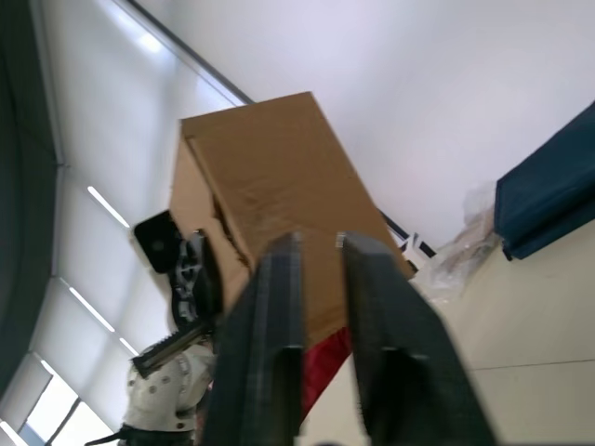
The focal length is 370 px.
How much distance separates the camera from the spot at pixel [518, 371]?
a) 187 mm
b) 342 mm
b
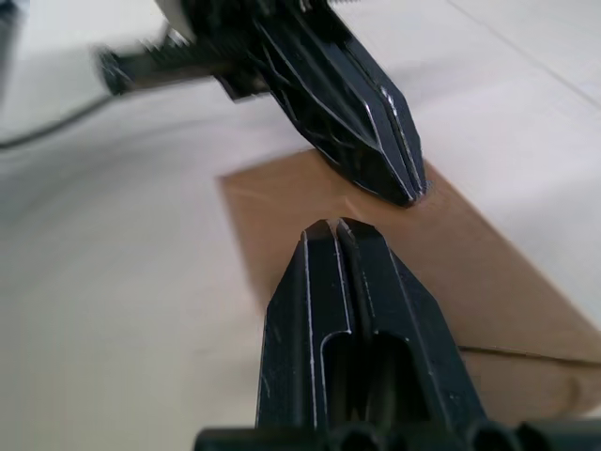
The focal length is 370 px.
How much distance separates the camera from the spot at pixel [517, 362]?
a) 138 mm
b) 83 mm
b
